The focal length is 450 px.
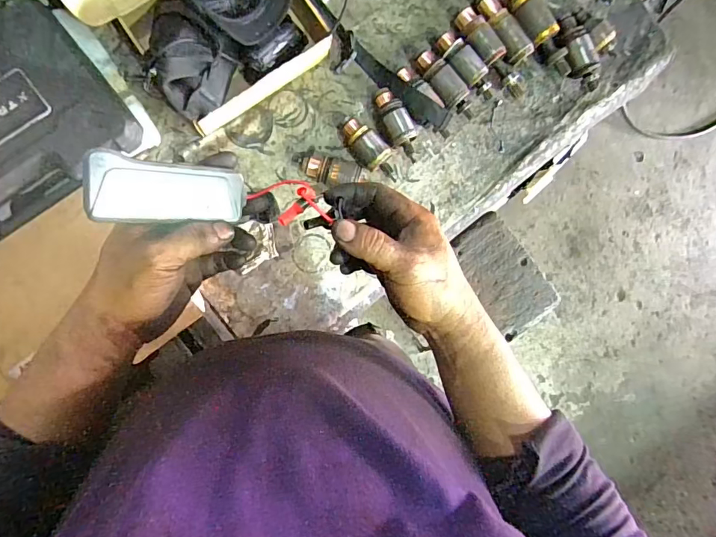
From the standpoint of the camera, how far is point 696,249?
5.016ft

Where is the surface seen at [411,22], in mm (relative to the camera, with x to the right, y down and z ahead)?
(100, -460, 846)

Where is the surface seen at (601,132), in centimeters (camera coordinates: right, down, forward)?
(81.2, -45.3, 151.2)

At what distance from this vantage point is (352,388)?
0.961 ft

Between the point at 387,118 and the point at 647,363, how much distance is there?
1.26 m

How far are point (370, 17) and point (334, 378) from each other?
761 mm

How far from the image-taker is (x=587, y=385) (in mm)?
1449

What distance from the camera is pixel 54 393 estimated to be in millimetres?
303

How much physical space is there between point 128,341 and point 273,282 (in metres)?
0.45

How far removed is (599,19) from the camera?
2.836 ft

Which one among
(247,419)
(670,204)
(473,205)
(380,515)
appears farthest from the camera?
(670,204)

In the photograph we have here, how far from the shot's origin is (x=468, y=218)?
33.52 inches

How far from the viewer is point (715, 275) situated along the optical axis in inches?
60.44

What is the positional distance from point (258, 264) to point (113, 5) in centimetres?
44.7

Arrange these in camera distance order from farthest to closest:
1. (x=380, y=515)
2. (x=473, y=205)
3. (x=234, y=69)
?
(x=473, y=205)
(x=234, y=69)
(x=380, y=515)

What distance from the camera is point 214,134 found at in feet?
2.53

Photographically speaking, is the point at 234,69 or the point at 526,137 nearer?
the point at 234,69

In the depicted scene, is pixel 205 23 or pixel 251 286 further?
pixel 251 286

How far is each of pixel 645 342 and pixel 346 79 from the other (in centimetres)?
130.5

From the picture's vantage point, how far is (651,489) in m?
1.46

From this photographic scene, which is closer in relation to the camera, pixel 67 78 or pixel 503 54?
pixel 67 78

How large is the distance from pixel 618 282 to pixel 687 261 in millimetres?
272

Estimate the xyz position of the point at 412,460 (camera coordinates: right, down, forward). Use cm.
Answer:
(3.1, 10.9, 25.7)
